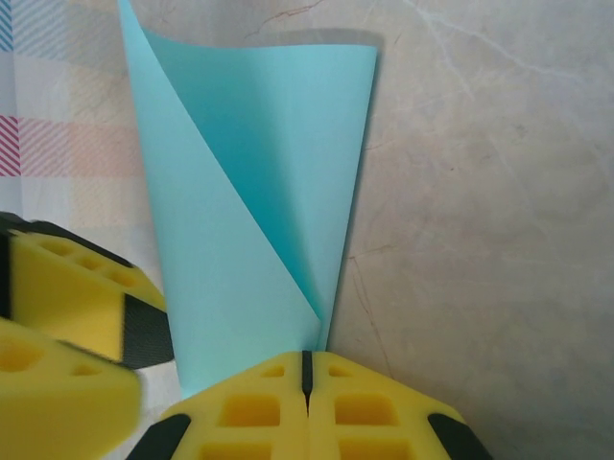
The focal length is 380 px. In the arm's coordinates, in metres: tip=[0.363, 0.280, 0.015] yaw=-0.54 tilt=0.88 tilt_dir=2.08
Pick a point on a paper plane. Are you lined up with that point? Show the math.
Paper plane: pixel (258, 191)
Spot straight below the gripper: (324, 366)
Error right in the picture ≈ -0.018 m
Error up in the picture ≈ 0.045 m
Picture right, in the arm's axes = (cos(yaw), sin(yaw)) = (cos(-0.54), sin(-0.54)) = (0.858, -0.514)
Picture up, in the arm's axes = (-sin(yaw), cos(yaw)) = (0.514, 0.858)
Move = error right × picture right + error up × picture up = -0.018 × (0.858, -0.514) + 0.045 × (0.514, 0.858) = (0.008, 0.048) m
New position = tip + move = (0.363, 0.280) + (0.008, 0.048) = (0.371, 0.328) m
Distance to move = √(0.008² + 0.048²) = 0.049 m
Lined up (within 0.02 m)? 0.049 ≥ 0.02, so no
